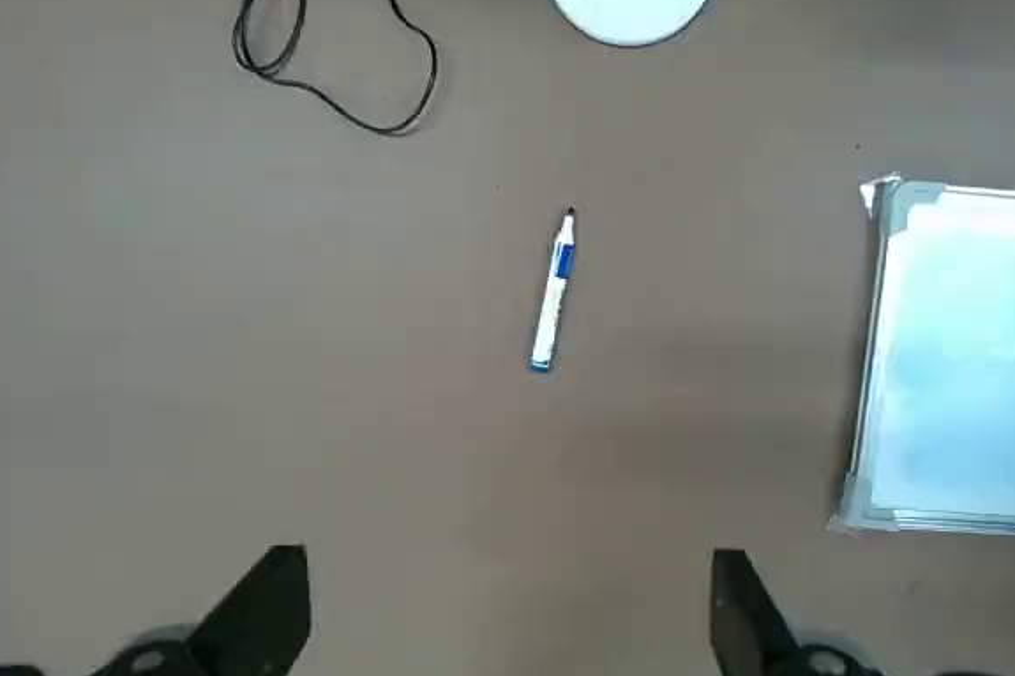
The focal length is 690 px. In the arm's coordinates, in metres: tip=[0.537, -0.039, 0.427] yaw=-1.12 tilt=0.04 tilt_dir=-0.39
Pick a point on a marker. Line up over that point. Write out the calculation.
Marker: pixel (565, 242)
Spot straight below the gripper: (532, 348)
Error right in the picture ≈ 0.028 m
Error up in the picture ≈ 0.087 m
Picture right, in the arm's axes = (cos(yaw), sin(yaw)) = (cos(-1.12), sin(-1.12)) = (0.436, -0.900)
Picture up, in the arm's axes = (-sin(yaw), cos(yaw)) = (0.900, 0.436)
Move = error right × picture right + error up × picture up = 0.028 × (0.436, -0.900) + 0.087 × (0.900, 0.436) = (0.091, 0.013) m
Goal = tip + move = (0.537, -0.039) + (0.091, 0.013) = (0.628, -0.026) m
Distance to move = √(0.091² + 0.013²) = 0.092 m
Lined up already (within 0.02 m)? 0.092 ≥ 0.02, so no
